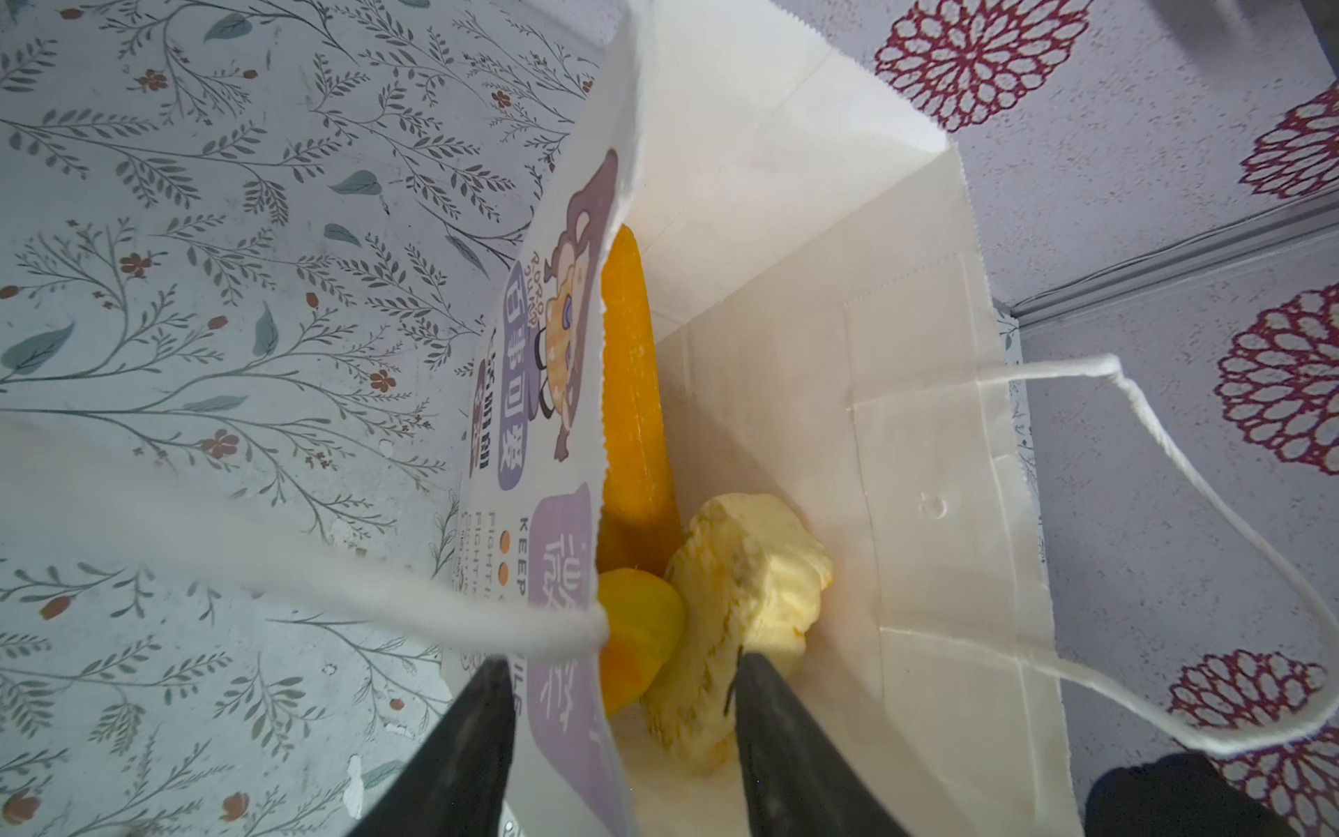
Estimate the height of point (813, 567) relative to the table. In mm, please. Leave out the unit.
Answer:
219
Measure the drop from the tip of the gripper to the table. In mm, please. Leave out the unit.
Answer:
251
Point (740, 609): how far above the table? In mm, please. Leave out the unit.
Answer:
203
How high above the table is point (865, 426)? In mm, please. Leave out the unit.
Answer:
235
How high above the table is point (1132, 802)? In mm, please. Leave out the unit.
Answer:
252
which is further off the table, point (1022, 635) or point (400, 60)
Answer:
point (1022, 635)
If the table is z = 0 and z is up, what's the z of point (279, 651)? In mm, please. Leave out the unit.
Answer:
0
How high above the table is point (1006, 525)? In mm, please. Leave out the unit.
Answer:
272
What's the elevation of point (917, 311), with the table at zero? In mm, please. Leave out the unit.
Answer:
257
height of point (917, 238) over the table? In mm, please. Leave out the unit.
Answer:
262
